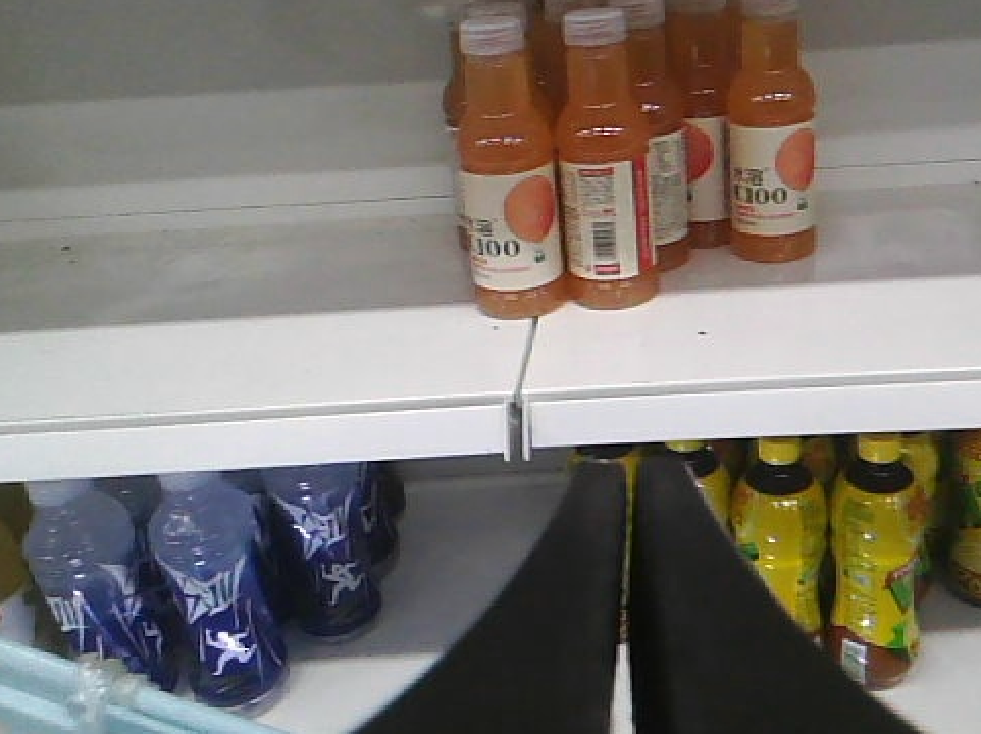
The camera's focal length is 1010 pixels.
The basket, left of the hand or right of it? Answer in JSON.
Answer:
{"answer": "left"}
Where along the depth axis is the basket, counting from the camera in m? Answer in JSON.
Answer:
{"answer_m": 0.308}
